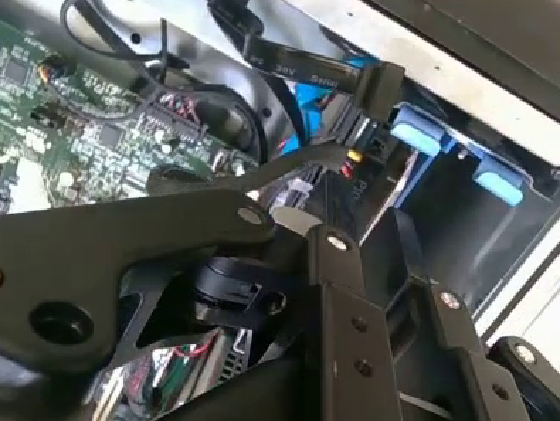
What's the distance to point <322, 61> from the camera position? The depth is 13.7 cm.
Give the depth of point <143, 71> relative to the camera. It's roughly 32.0 cm from the lens.
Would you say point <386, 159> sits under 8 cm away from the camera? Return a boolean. false
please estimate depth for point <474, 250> Approximately 22.2 cm.
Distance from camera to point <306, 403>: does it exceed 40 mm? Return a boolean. true
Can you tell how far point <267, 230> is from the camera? That's 11.1 cm.
